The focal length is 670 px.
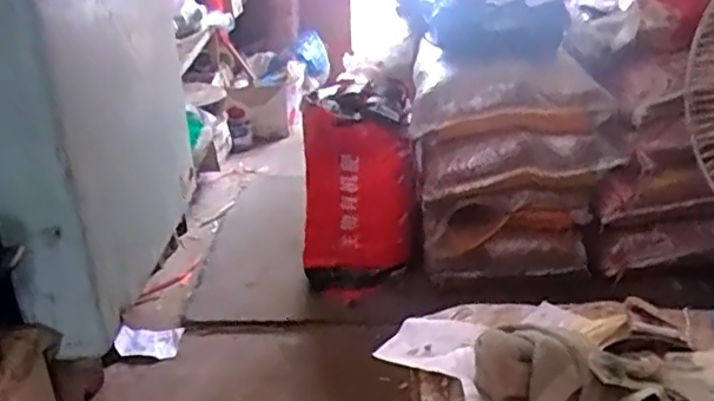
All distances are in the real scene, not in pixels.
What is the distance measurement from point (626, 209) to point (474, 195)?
1.317ft

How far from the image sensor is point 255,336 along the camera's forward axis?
1.629 m

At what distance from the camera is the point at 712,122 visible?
2.419ft

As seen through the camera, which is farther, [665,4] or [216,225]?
[216,225]

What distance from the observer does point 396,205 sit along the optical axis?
5.439 feet

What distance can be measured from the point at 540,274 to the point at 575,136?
0.368 metres

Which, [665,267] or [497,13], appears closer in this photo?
[497,13]

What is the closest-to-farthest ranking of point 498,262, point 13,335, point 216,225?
point 13,335, point 498,262, point 216,225

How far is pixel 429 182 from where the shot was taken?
1.574 meters

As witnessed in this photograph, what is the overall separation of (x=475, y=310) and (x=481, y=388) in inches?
7.09

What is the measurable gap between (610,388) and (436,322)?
259 millimetres

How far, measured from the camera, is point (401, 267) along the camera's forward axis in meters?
1.723

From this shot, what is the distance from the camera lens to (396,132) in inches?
60.16

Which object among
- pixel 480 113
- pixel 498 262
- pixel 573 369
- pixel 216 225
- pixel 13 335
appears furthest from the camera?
pixel 216 225

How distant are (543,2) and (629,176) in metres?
0.470

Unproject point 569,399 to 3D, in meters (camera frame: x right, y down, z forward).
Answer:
(0.211, 0.197, 0.663)

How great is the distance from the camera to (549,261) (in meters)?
1.688

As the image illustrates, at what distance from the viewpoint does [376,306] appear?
1740 millimetres

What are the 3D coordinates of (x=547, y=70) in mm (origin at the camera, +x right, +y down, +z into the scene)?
(418, -286, 1468)

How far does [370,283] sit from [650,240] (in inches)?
28.58

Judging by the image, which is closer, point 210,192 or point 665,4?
point 665,4

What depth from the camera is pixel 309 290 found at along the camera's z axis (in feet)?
5.729

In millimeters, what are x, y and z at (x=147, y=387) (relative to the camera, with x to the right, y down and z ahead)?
(-456, 407, 1455)
